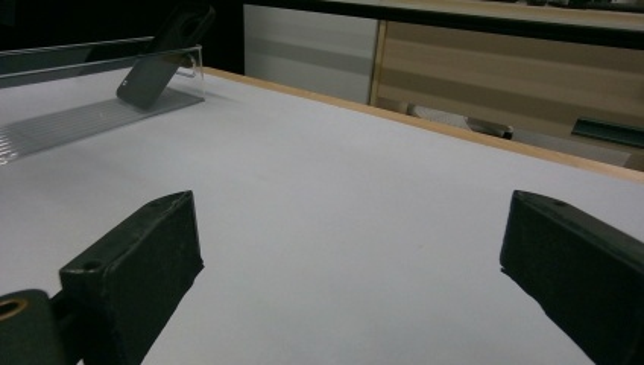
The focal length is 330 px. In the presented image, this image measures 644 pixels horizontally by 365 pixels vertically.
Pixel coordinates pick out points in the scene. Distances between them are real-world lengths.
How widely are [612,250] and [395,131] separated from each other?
361mm

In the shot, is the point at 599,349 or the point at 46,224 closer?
the point at 599,349

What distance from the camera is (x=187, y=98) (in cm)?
44.7

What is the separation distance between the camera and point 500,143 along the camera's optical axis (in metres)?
0.456

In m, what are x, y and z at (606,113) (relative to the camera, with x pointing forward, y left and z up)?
(1.140, -0.998, 0.244)

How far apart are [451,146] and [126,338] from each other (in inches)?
15.10

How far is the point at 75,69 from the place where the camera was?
1.046 feet

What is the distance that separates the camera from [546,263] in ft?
0.265

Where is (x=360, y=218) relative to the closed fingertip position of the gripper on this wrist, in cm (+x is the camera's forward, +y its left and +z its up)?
(15.0, -2.3, -1.9)

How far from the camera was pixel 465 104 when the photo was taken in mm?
1375

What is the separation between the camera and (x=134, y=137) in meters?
0.359

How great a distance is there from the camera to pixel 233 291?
19.5cm

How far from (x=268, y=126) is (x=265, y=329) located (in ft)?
0.901

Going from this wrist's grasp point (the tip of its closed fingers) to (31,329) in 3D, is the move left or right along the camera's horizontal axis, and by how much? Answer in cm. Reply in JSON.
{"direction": "left", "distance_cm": 5.3}

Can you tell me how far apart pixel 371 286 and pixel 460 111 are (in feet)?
4.505

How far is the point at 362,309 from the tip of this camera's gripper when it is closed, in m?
0.103

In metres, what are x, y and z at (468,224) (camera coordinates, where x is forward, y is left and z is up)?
(0.264, -0.119, -0.033)

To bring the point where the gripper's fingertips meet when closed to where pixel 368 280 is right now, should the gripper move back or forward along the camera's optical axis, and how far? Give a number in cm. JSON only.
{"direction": "forward", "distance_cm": 9.7}

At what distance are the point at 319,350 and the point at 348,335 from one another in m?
0.018

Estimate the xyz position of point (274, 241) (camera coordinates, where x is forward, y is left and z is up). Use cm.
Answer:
(23.5, 3.3, -4.1)

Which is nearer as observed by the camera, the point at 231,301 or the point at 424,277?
the point at 231,301

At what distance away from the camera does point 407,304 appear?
19.5 centimetres

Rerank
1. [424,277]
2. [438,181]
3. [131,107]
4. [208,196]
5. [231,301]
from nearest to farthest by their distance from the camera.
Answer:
[231,301], [424,277], [208,196], [438,181], [131,107]

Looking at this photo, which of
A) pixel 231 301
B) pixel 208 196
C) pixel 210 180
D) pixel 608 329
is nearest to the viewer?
pixel 608 329

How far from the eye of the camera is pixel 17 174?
0.284 meters

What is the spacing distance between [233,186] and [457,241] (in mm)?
190

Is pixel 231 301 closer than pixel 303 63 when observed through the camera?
Yes
